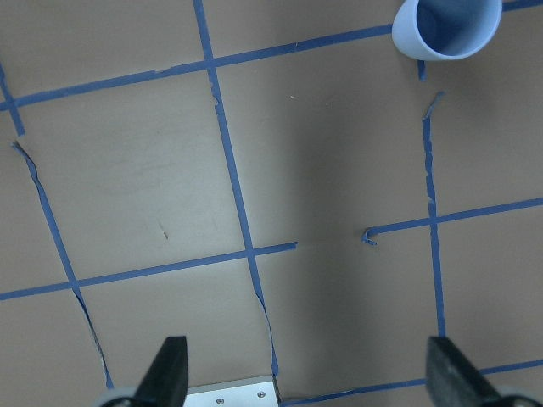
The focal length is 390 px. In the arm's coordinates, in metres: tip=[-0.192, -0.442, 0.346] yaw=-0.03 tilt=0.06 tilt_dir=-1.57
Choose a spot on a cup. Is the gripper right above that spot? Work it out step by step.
Cup: at (433, 30)
Going straight down, the gripper lands at: (283, 205)
Error right in the picture ≈ 0.177 m
Error up in the picture ≈ 0.211 m
Picture right, in the arm's axes = (cos(yaw), sin(yaw)) = (cos(-0.03), sin(-0.03)) = (1.000, -0.030)
Picture up, in the arm's axes = (-sin(yaw), cos(yaw)) = (0.030, 1.000)
Move = error right × picture right + error up × picture up = 0.177 × (1.000, -0.030) + 0.211 × (0.030, 1.000) = (0.183, 0.206) m
Target = tip + move = (-0.192, -0.442) + (0.183, 0.206) = (-0.009, -0.236) m
Length of the move = √(0.183² + 0.206²) = 0.276 m
Lined up (within 0.02 m)? 0.276 ≥ 0.02, so no
